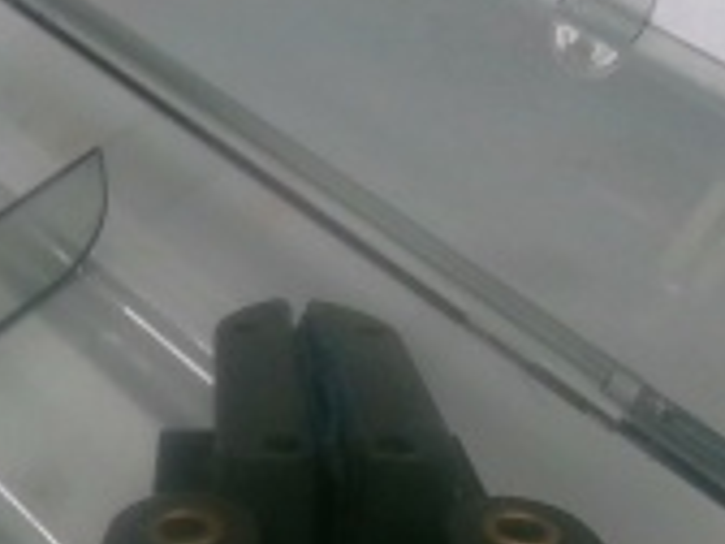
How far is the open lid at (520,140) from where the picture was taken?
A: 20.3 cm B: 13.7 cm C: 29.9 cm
A
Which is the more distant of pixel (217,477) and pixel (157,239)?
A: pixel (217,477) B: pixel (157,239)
B
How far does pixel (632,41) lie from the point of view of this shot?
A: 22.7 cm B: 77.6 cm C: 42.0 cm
A
